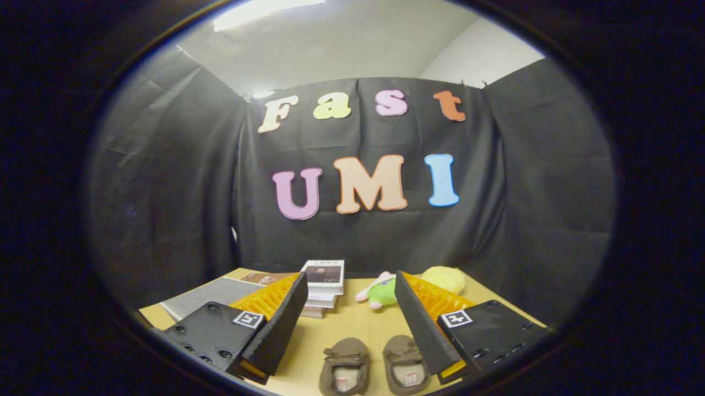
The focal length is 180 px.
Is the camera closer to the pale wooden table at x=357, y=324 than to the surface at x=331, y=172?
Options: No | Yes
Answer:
Yes
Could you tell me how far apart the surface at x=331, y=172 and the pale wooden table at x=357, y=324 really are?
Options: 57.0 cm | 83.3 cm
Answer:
83.3 cm
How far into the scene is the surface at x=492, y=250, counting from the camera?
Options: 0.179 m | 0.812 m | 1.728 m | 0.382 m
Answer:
0.812 m
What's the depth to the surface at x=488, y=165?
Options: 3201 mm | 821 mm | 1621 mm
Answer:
821 mm
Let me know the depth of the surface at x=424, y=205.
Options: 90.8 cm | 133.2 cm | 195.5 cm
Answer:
90.8 cm
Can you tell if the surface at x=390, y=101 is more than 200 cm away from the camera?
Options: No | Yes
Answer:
No
